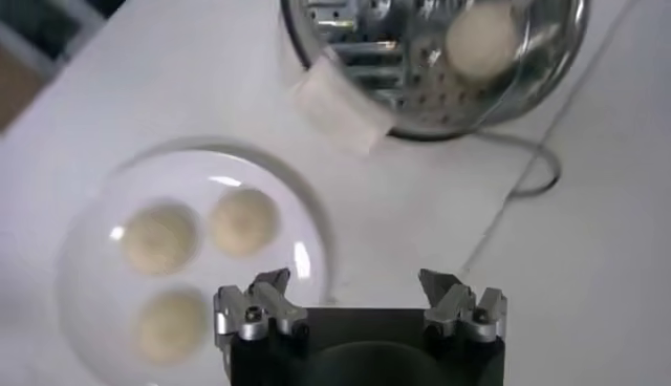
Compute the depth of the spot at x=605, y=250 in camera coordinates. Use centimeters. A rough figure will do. 56 centimeters
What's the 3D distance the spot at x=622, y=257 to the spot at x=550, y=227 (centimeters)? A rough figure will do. 15 centimeters
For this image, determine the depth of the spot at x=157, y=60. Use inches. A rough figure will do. 17 inches
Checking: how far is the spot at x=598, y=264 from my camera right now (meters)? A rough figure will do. 0.55 meters
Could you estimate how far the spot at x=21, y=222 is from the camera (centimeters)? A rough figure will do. 39 centimeters
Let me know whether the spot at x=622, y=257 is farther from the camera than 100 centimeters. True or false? False
